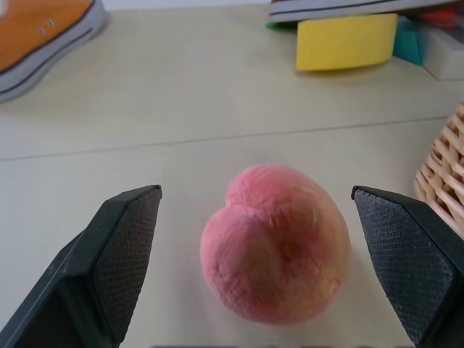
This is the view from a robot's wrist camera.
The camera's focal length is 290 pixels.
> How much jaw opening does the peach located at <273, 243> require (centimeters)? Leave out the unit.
6.0
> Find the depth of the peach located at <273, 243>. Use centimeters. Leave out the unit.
11.1
